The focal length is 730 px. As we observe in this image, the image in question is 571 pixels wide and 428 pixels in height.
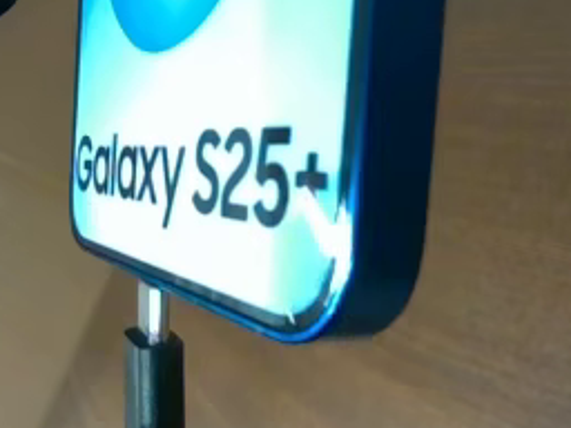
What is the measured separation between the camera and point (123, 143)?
0.098 m

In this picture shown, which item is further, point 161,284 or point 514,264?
point 514,264

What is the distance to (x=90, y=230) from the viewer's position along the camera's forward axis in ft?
0.357

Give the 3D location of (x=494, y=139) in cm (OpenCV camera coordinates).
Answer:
(12.1, -4.4, 45.4)

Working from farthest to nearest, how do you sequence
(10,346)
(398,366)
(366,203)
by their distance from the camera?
(10,346), (398,366), (366,203)

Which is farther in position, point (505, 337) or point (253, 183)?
point (505, 337)

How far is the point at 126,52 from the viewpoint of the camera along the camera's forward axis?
9.9cm

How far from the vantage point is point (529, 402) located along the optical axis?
1.189 ft

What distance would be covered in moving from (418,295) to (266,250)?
0.393m

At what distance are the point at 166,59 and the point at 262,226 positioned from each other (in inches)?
1.23

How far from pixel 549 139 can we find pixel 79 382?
1.997 feet

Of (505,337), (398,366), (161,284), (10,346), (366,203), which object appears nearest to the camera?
(366,203)

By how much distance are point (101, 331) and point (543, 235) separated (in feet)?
1.897

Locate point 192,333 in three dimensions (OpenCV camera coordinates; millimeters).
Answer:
(-86, 109, 656)

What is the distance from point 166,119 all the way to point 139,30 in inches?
0.67

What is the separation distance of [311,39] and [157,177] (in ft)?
0.107

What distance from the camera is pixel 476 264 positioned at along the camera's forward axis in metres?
0.425

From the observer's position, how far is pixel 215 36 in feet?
0.252

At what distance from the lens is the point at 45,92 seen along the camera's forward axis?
838mm

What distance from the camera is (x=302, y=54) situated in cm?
6.3

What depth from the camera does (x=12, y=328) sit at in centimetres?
85.1

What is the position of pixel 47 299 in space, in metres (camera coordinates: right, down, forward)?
(-0.295, 0.107, 0.867)

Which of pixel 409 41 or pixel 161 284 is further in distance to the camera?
pixel 161 284
